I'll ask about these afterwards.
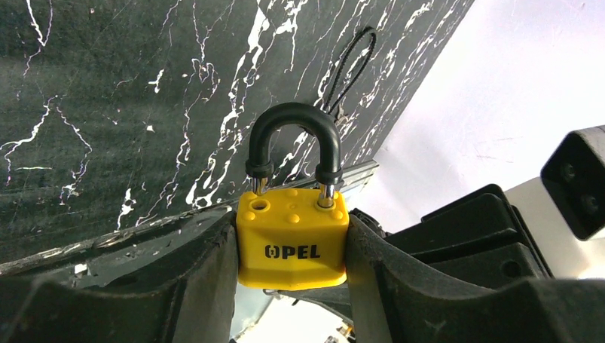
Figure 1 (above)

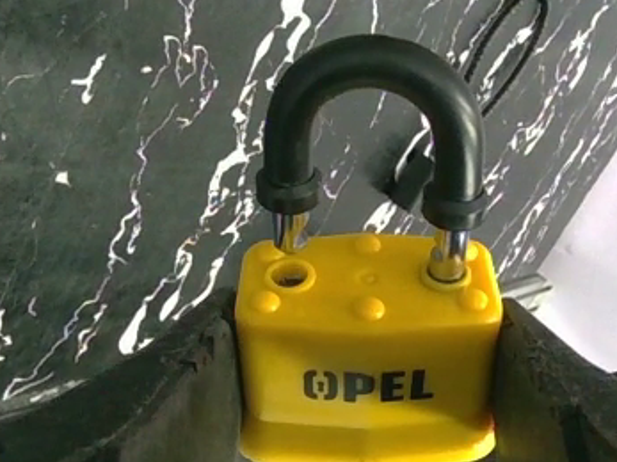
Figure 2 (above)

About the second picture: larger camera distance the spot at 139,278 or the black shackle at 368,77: spot at 139,278
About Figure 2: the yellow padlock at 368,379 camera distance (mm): 125
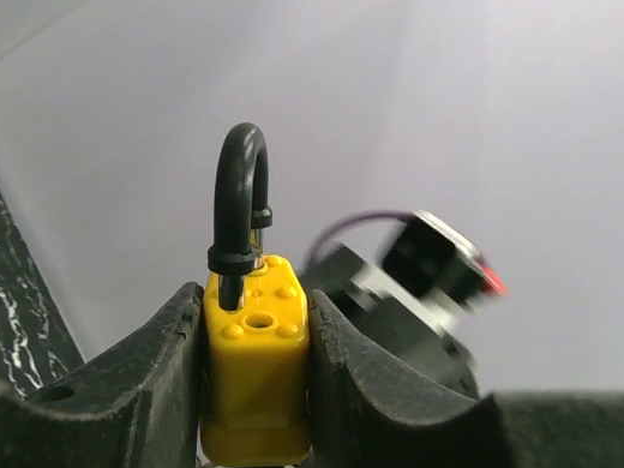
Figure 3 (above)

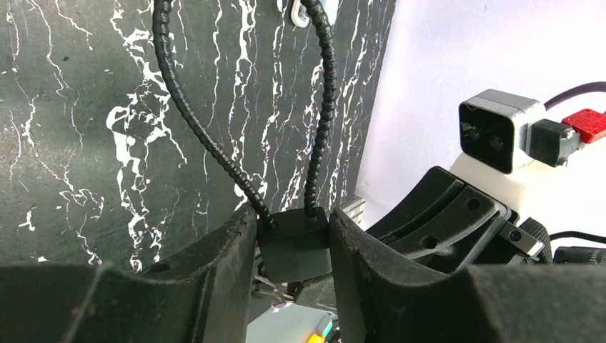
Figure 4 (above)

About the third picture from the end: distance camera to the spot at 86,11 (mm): 216
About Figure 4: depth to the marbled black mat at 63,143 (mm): 225
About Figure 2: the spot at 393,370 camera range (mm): 124
